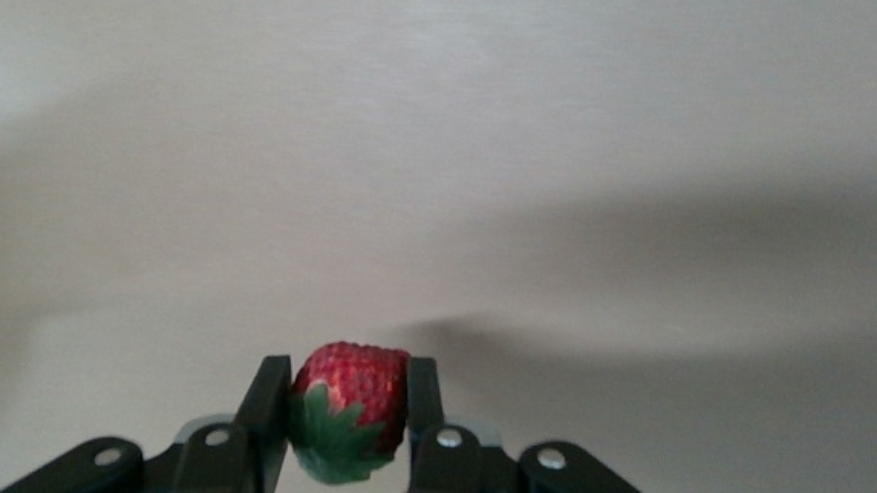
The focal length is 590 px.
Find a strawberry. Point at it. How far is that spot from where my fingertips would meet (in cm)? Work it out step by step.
Where the fingertips would meet: pixel (352, 392), depth ≈ 16.4 cm
Strawberry: pixel (348, 403), depth ≈ 13.5 cm
Ahead = object depth - fingertip depth = 13.5 - 16.4 = -2.9 cm
Right of the fingertips ≈ 0.1 cm
Down from the fingertips ≈ -0.8 cm
Distance = √(ahead² + right² + down²) = √((-2.9)² + 0.1² + (-0.8)²) = 3.0 cm
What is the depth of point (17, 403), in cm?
27.9
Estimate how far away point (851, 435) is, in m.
0.168
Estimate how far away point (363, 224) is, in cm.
21.2
